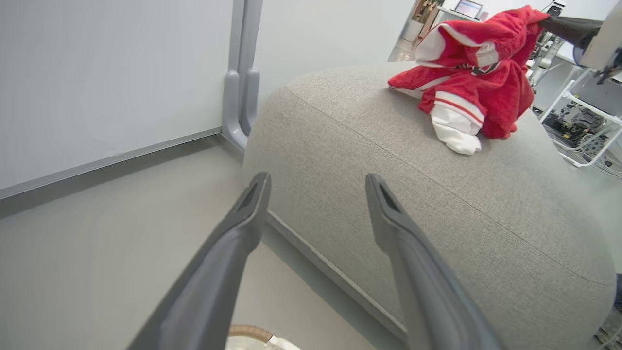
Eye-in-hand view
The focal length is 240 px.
**Can you tell how far the seat @ 389,170 is from the camera? (in inches)**
12

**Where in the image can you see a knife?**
can't see any knife

**Any grey post in view? (Y/N)**
Y

